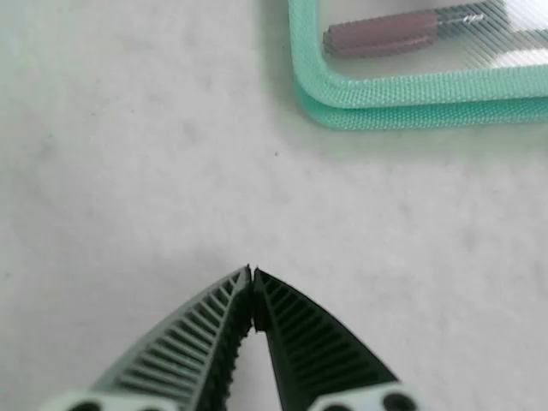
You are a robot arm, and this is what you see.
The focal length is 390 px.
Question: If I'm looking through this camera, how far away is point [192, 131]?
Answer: 8.1 inches

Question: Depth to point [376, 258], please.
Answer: 7.4 inches

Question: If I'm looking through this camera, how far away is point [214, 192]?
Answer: 7.9 inches

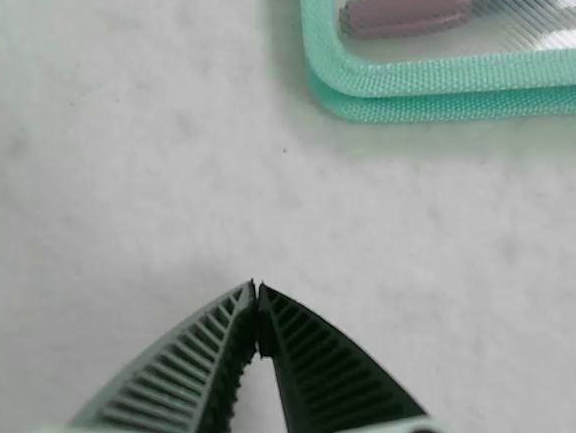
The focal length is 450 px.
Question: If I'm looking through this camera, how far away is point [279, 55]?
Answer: 7.9 inches

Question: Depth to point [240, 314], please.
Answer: 4.7 inches

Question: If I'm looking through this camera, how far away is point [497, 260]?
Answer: 7.3 inches

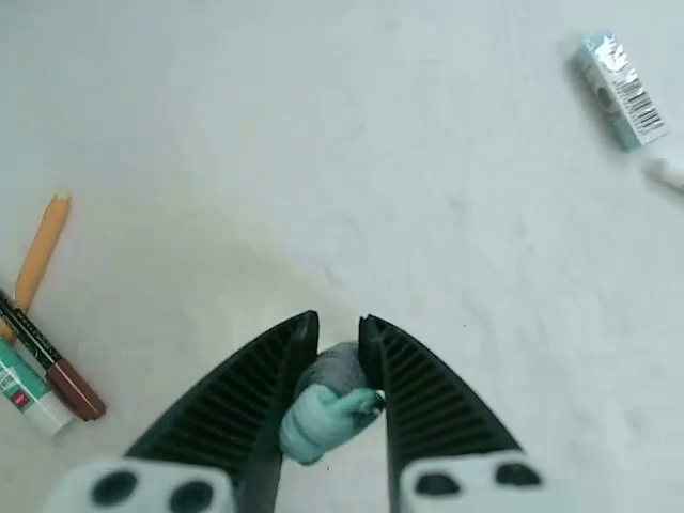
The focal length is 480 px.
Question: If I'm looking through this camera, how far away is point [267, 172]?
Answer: 10.9 inches

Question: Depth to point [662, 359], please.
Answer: 10.0 inches

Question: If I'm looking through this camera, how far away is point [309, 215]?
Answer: 10.8 inches

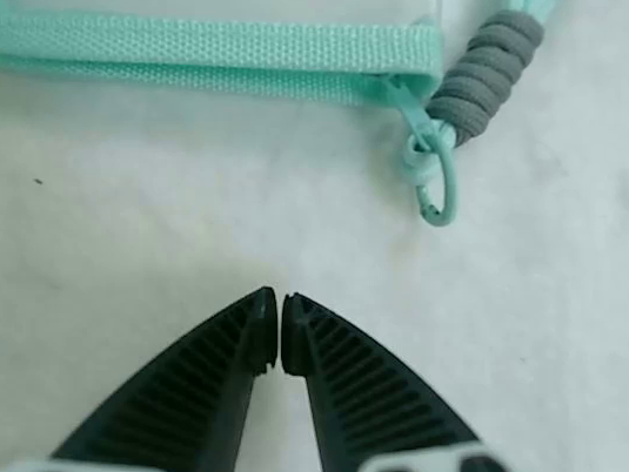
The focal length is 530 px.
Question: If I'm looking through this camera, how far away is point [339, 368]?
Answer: 4.1 inches

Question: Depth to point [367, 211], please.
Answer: 5.9 inches

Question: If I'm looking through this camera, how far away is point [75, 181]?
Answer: 5.9 inches

